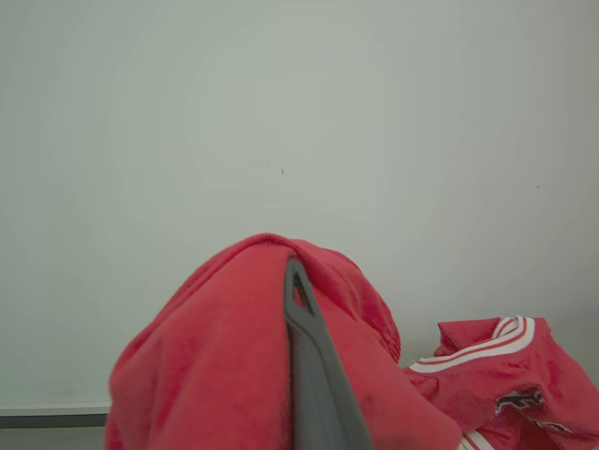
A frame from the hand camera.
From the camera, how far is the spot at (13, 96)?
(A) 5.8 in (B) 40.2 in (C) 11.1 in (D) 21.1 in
D
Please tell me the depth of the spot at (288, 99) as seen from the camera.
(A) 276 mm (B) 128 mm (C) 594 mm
C
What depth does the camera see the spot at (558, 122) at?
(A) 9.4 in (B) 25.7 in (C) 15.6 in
B
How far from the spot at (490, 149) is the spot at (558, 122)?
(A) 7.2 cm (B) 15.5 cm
B
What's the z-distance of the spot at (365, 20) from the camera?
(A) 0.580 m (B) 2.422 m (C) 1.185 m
A
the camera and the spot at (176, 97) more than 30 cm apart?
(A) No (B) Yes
B
